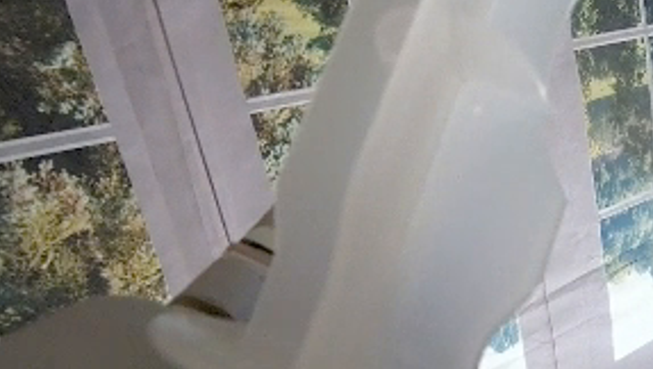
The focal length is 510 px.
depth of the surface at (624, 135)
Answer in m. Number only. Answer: 0.599
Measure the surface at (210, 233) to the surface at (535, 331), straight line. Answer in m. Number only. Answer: 0.374
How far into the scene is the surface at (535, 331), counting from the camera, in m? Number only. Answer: 0.562
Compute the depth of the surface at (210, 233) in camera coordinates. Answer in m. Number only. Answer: 0.466
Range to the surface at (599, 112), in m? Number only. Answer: 0.584
